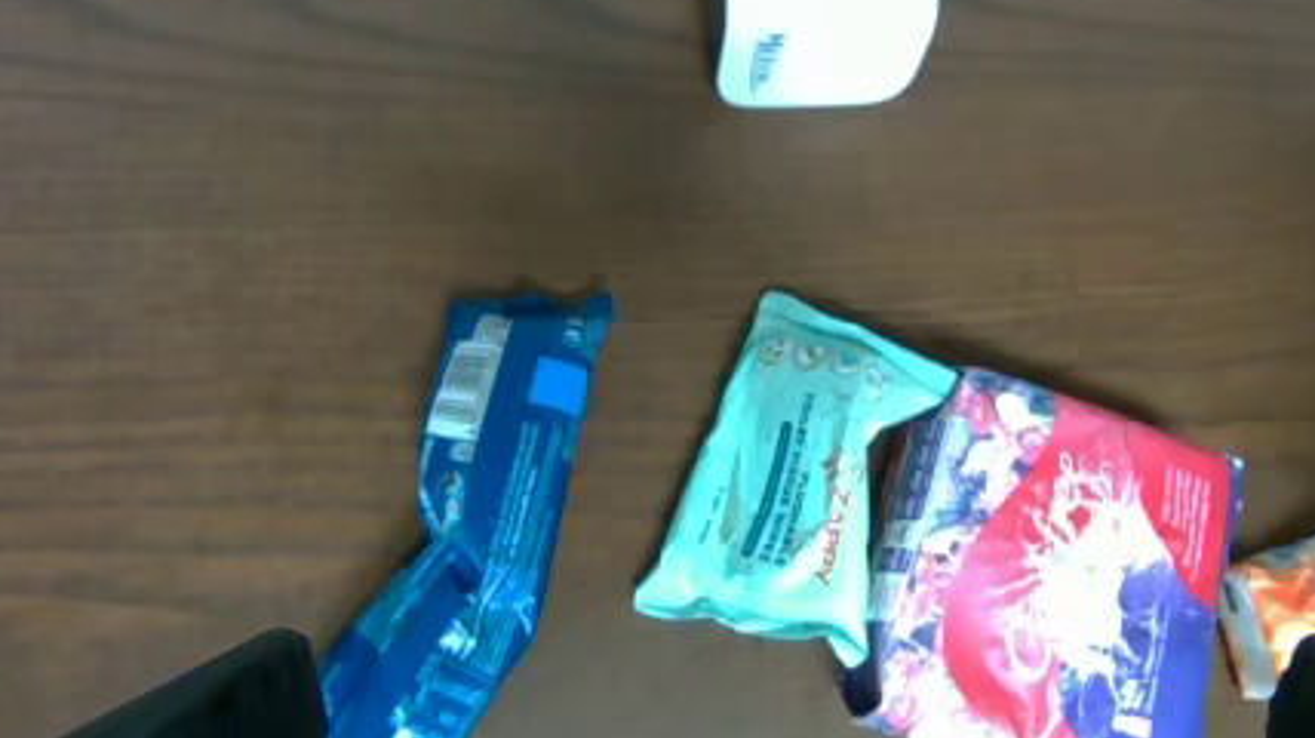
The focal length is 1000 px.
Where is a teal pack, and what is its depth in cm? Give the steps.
Location: (760, 570)
Endpoints: (748, 631), (874, 337)
Span in the image = √((874 − 748)² + (631 − 337)²) = 320 px
True span ≈ 11.4 cm
Depth = focal length × true span ÷ span in the image = 1000 × 11.4 ÷ 320 = 35.6 cm
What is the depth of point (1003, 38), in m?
0.48
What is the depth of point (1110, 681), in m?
0.32
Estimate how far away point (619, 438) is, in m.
0.37
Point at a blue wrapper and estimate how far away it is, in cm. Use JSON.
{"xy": [425, 656], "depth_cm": 30.3}
